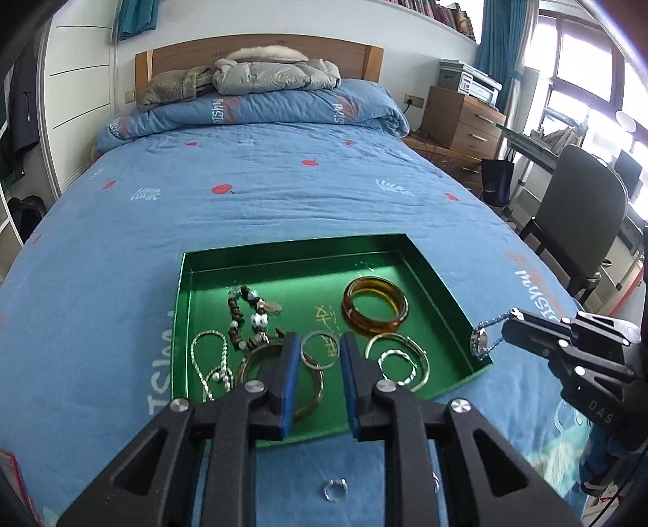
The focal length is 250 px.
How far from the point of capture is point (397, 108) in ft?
3.38

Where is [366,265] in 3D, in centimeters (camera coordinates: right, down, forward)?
(6.1, -1.0, 33.0)

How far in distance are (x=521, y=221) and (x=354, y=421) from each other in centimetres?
207.5

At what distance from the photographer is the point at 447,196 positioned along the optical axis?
1.900ft

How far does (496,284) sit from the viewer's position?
34.2 centimetres

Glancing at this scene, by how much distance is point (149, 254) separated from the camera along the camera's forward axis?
0.30m

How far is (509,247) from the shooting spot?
0.44 metres

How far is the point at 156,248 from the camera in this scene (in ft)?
1.01

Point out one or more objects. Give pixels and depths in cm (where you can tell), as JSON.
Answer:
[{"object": "green tray", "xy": [442, 292], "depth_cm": 27.8}, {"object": "small ring", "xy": [335, 489]}, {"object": "bedspread", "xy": [284, 191], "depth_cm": 45.9}, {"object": "plain silver ring", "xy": [320, 356]}]

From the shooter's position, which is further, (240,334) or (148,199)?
(148,199)

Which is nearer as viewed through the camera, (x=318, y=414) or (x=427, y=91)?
(x=318, y=414)

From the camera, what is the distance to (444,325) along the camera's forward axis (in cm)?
27.0

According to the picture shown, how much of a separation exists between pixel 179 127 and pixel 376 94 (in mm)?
972

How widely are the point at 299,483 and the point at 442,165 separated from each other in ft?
5.80

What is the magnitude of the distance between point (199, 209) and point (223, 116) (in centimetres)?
74.6

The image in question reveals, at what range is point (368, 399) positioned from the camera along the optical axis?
7.5cm

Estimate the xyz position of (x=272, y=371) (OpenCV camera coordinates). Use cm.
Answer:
(-1.9, 3.9, 9.2)

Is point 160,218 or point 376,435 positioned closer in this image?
point 376,435
